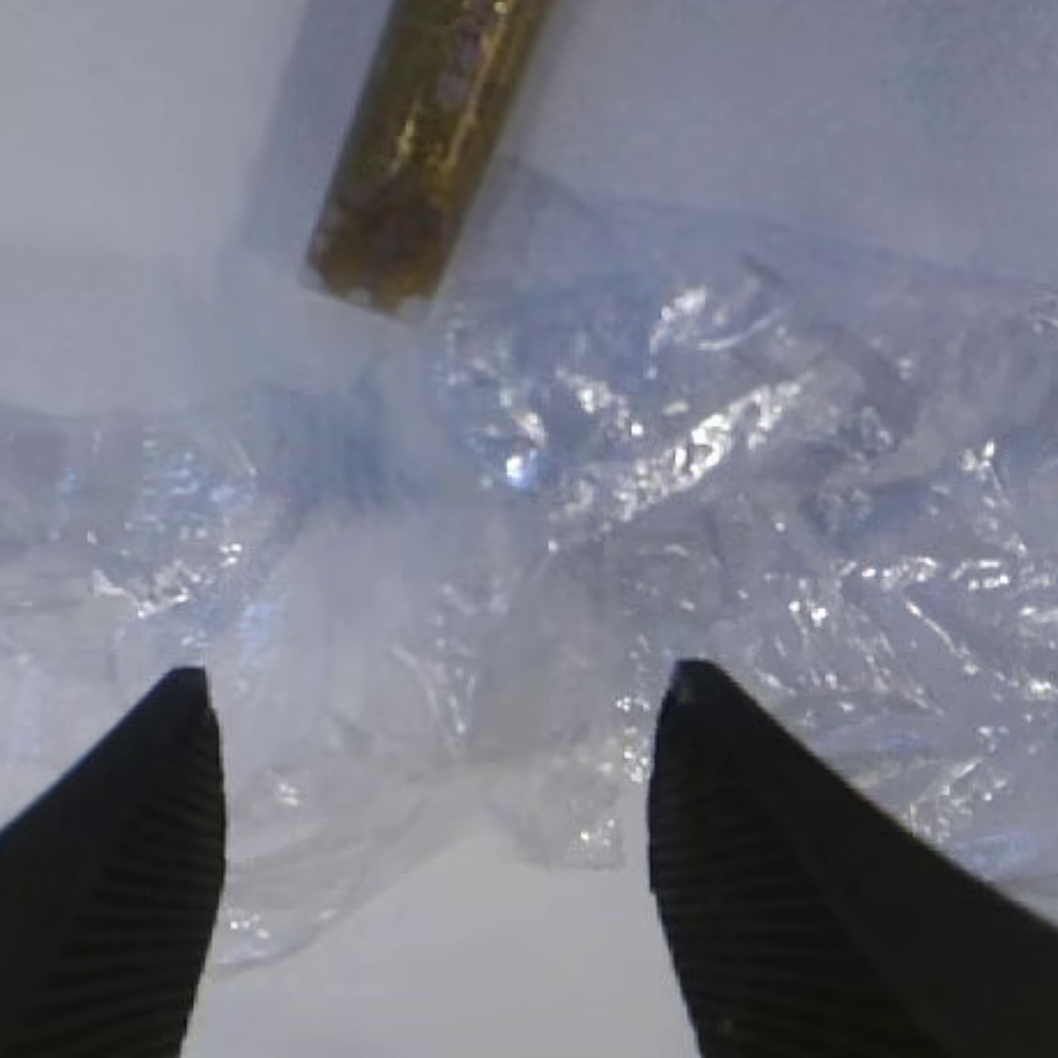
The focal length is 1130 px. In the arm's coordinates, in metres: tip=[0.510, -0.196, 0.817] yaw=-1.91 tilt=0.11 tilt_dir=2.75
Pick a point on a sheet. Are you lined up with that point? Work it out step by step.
Sheet: at (623, 529)
Spot straight below the gripper: (430, 563)
Offset right in the image ≈ 0.024 m
Offset up in the image ≈ 0.004 m
Image right, in the arm's axes = (cos(yaw), sin(yaw)) = (cos(-1.91), sin(-1.91)) = (-0.333, -0.943)
Image up, in the arm's axes = (-sin(yaw), cos(yaw)) = (0.943, -0.333)
Move = offset right × image right + offset up × image up = 0.024 × (-0.333, -0.943) + 0.004 × (0.943, -0.333) = (-0.004, -0.024) m
Goal = tip + move = (0.510, -0.196) + (-0.004, -0.024) = (0.506, -0.220) m
Distance to move = √((-0.004)² + (-0.024)²) = 0.024 m
Lined up (within 0.02 m)? 0.024 ≥ 0.02, so no
